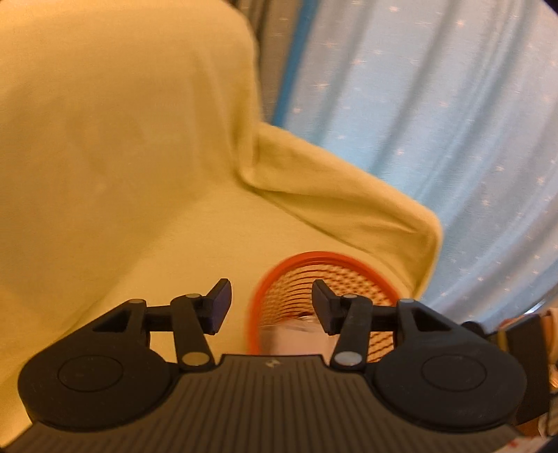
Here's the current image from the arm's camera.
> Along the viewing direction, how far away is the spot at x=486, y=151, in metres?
Maybe 0.522 metres.
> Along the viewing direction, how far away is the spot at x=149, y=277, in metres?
Maybe 0.417 metres.
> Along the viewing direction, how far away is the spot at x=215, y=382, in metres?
Maybe 0.054 metres.
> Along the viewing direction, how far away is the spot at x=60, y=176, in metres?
Maybe 0.203 metres.
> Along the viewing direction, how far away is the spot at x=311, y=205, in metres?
Maybe 0.636 metres.
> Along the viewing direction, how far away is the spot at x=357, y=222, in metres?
Maybe 0.609 metres.
